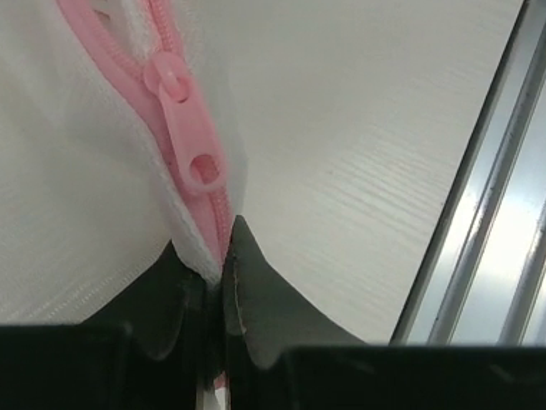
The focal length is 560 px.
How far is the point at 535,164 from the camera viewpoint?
0.289 meters

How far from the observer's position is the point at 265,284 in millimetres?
98

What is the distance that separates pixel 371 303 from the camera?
0.267m

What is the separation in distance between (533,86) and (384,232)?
11.2cm

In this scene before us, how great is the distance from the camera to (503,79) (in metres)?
0.295

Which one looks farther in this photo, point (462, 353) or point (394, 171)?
point (394, 171)

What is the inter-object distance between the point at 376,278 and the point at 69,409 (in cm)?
24.6

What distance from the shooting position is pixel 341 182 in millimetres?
274

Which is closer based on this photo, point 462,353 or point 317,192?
point 462,353

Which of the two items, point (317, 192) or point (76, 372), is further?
point (317, 192)

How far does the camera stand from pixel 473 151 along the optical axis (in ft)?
0.939

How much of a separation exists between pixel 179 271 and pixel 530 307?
0.731ft

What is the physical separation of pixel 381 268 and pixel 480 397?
0.240 metres

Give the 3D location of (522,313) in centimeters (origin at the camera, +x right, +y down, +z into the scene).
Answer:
(11.4, 4.9, 27.5)

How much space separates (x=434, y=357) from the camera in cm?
3.5

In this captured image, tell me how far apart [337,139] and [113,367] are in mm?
247

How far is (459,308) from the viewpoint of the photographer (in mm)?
272

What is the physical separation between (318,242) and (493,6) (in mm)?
159

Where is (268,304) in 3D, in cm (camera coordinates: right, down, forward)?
(-0.1, 1.5, 8.9)

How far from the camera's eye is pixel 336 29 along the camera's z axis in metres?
0.286

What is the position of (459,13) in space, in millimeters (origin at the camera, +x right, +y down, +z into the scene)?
(97, -101, 298)
